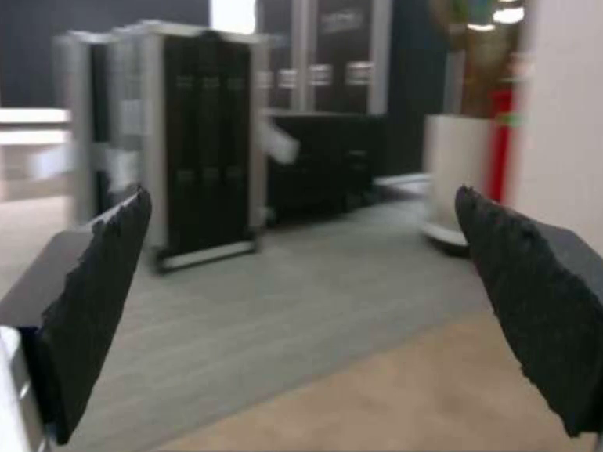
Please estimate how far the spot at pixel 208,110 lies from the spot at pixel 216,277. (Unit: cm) The distance is about 51.9 cm.
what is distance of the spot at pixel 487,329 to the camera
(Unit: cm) About 120.6 cm from the camera.
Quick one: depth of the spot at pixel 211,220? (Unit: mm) About 1611 mm.
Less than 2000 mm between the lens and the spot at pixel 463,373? Yes.
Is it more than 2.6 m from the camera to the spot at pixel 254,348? No.
